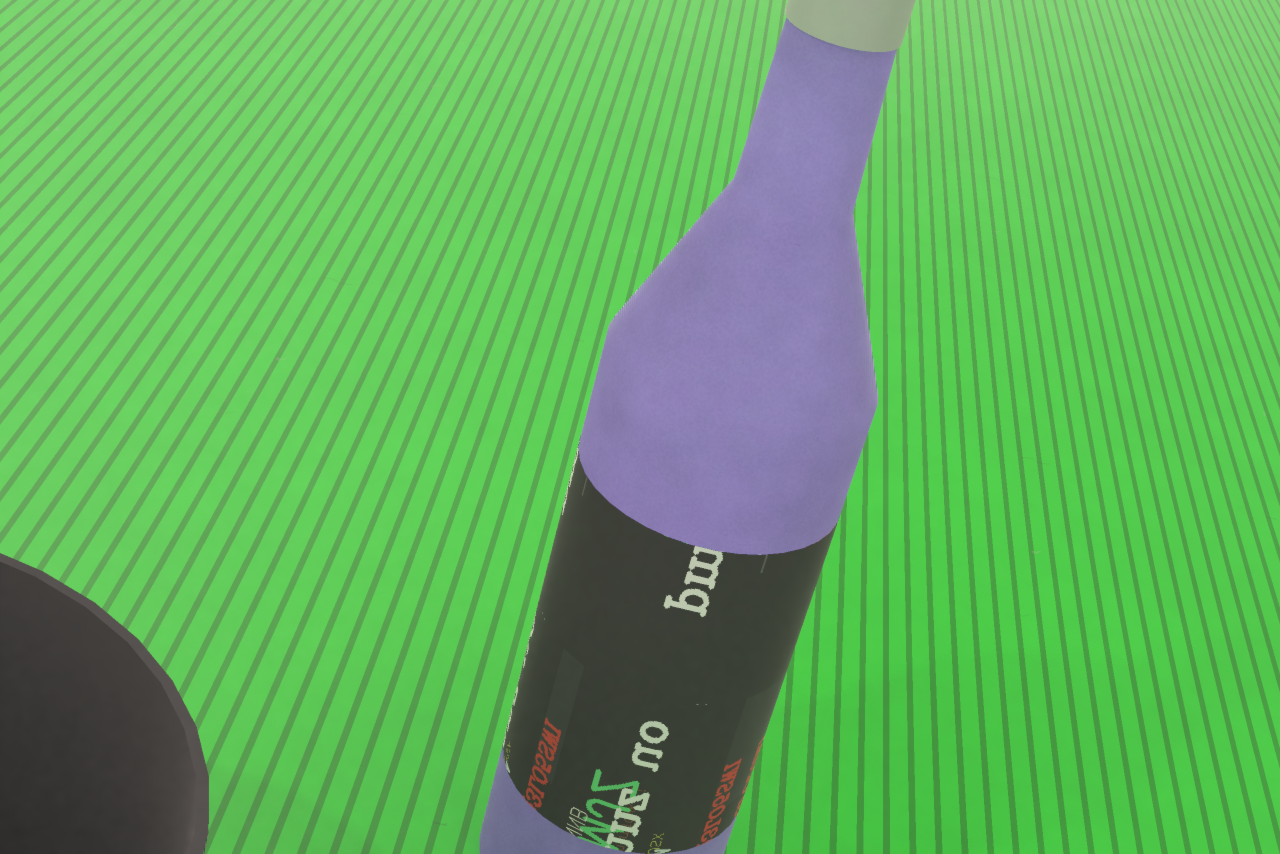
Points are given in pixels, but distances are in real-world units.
**I'd like to know the distance between point x=438, y=566 and point x=914, y=384. Roughly is fine. Say it as you would aloud.**
thirty-one centimetres

**Depth to point x=1139, y=654, please. Roughly is fine. Say it as you would aloud.**
eighty centimetres

**How far back from the lens is point x=1018, y=499? Roughly is fine. Say it as you would aloud.**
eighty-eight centimetres

**Judging from the image, how far is point x=752, y=609 from point x=1018, y=499? Roughly is fine. Say it as you would aloud.**
thirty-seven centimetres

**how far between point x=499, y=781 and point x=434, y=482
Roughly is fine. Say it as you would aloud.**
twenty-one centimetres

**Which sits in front relative to the camera, point x=434, y=482 or point x=499, y=781?**
point x=499, y=781

**what depth is point x=752, y=609 at
Roughly is fine. Say it as you would aloud.**
fifty-four centimetres

